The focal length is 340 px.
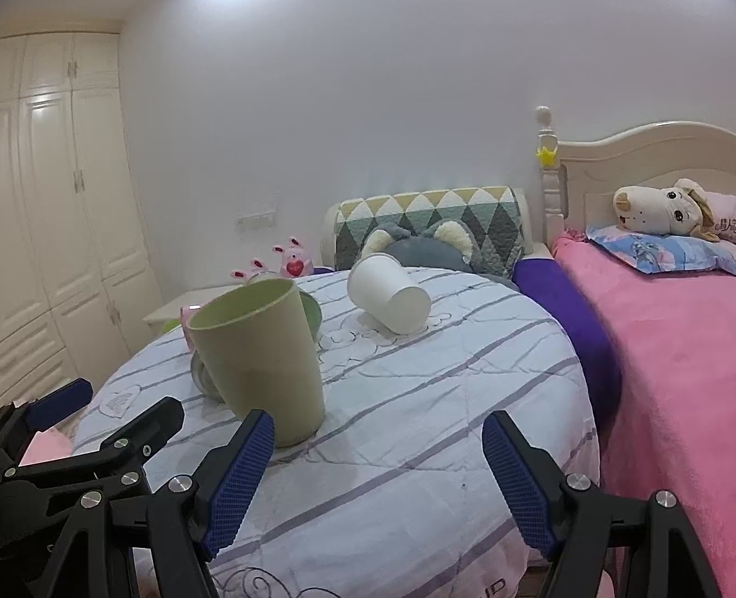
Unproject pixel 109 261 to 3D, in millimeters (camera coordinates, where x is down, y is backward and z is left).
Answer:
(-257, -1567, 1514)

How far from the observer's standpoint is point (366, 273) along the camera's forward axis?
14.55 inches

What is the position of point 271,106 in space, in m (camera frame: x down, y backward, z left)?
(-0.846, -1.274, 0.418)

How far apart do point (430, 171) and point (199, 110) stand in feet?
3.896

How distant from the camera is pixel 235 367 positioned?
0.603 feet

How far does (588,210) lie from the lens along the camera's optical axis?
3.376 feet

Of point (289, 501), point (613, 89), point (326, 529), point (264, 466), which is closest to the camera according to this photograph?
point (264, 466)

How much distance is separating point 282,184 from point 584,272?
1.219 m

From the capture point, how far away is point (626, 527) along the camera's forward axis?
4.9 centimetres

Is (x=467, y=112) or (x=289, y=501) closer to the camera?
(x=289, y=501)

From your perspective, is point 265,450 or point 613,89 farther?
point 613,89

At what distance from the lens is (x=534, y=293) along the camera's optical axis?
29.20 inches

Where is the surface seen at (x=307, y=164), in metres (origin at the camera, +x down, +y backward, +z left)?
(-0.566, -1.342, 0.256)

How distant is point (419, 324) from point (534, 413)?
0.537 feet

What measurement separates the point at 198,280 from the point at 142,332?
0.530 m

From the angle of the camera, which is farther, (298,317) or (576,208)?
(576,208)

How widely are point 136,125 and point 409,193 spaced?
5.599 ft

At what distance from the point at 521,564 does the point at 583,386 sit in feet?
0.521

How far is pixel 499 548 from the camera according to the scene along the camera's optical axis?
12.9 cm

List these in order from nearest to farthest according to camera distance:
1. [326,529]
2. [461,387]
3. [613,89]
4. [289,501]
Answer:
[326,529] < [289,501] < [461,387] < [613,89]

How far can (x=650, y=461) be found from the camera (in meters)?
0.320

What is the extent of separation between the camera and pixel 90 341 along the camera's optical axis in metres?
1.415

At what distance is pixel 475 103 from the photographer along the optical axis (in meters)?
1.052
